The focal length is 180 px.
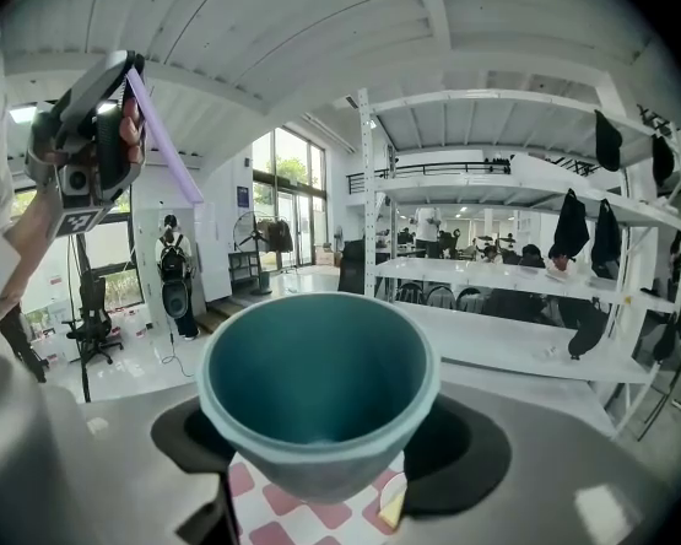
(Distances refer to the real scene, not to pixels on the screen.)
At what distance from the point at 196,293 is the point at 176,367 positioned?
130.5 centimetres

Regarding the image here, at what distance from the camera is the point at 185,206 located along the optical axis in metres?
2.129

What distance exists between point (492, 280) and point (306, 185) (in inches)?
213.21

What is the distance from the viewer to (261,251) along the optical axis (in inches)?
137.24

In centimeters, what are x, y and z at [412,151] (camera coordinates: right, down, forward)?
(53.0, -87.1, 118.7)

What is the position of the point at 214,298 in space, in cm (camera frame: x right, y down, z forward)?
(-199.8, 40.2, 253.9)

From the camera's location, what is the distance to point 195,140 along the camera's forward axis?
188.1 centimetres

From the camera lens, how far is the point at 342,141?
5303 millimetres

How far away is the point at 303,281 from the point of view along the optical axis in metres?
3.759

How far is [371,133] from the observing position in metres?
0.793

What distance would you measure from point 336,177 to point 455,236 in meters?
4.112

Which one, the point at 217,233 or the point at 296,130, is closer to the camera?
the point at 217,233

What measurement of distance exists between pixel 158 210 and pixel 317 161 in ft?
16.054

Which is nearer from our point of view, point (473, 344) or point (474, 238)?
point (473, 344)

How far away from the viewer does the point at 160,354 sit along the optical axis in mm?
1471

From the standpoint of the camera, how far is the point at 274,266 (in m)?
4.544

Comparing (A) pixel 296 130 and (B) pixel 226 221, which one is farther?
(A) pixel 296 130
